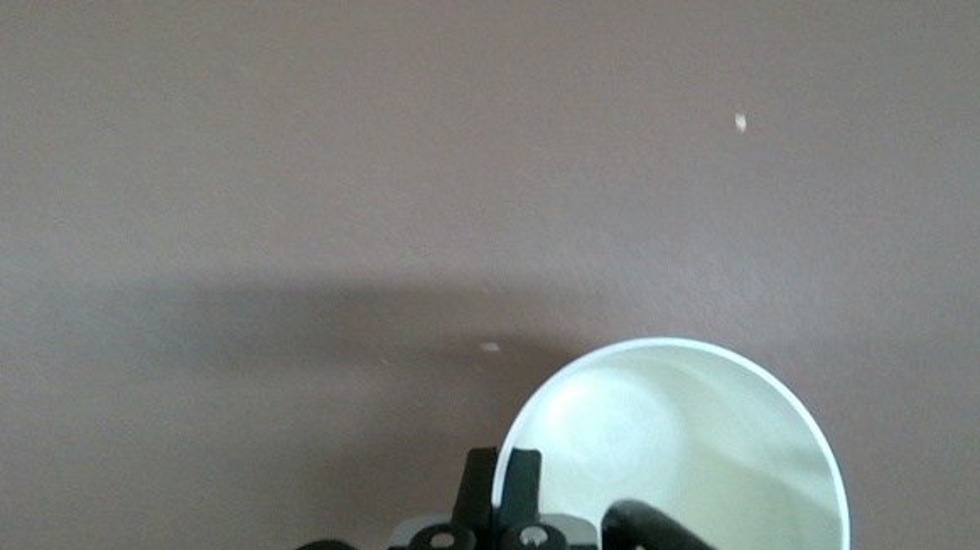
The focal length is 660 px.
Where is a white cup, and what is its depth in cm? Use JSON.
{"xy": [677, 424], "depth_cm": 19.6}
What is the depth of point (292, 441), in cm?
23.5
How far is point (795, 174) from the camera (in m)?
0.25
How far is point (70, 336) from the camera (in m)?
0.24
